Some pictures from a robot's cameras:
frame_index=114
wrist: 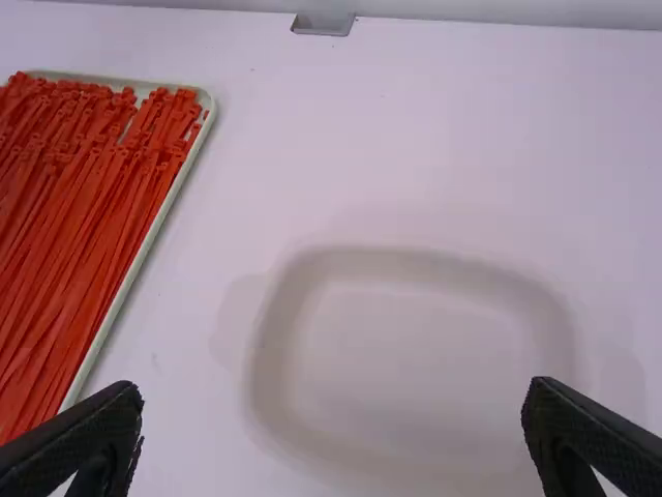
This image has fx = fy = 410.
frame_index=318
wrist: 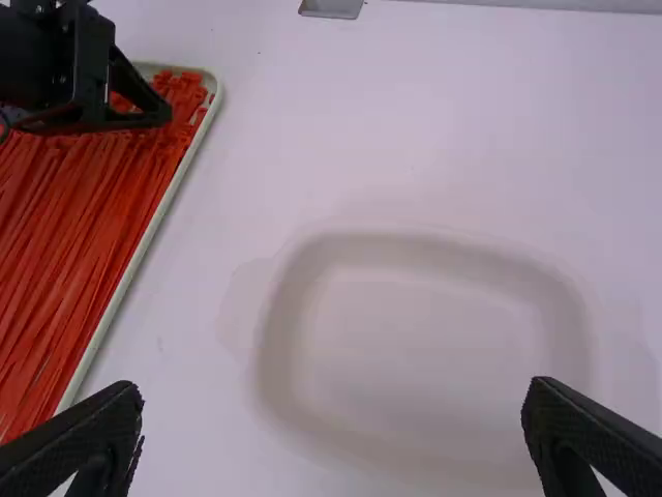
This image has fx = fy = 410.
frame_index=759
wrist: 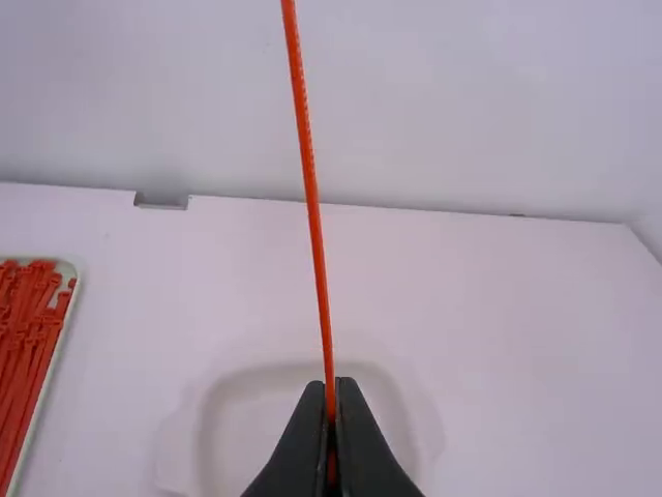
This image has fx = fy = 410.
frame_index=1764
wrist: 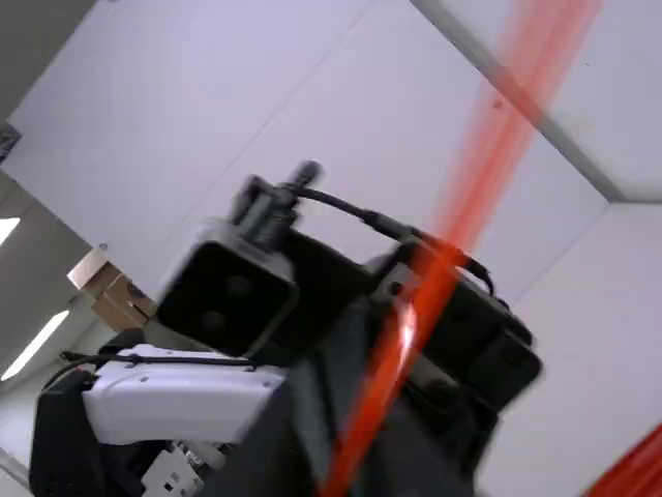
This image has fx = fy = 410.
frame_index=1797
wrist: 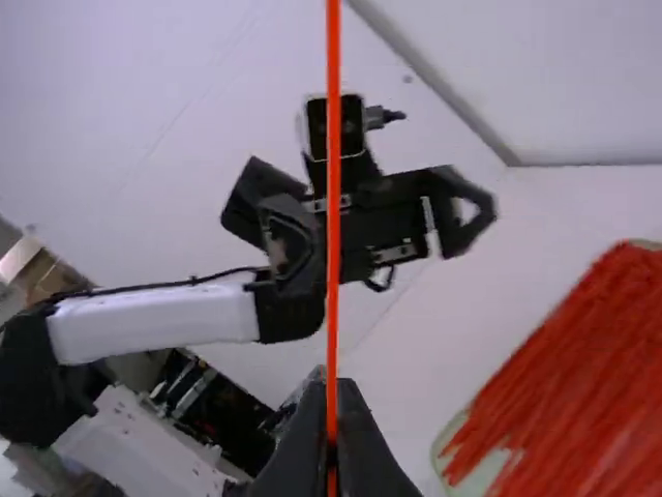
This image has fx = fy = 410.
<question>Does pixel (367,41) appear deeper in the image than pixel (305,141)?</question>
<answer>yes</answer>
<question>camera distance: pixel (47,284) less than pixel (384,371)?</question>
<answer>no</answer>
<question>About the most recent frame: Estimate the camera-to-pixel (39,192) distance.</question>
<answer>I'd say 80.1 cm.</answer>
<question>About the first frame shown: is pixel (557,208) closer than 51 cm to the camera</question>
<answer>yes</answer>
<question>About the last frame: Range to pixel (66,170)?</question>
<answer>Depth: 79.8 cm.</answer>
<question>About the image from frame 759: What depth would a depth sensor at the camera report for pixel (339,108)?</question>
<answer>Roughly 50.7 cm from the viewpoint.</answer>
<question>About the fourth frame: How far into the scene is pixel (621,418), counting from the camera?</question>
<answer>Somewhere near 46.2 cm.</answer>
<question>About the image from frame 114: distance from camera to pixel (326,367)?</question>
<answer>Close to 26.9 cm.</answer>
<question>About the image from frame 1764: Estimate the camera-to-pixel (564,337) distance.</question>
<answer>That's 63.1 cm.</answer>
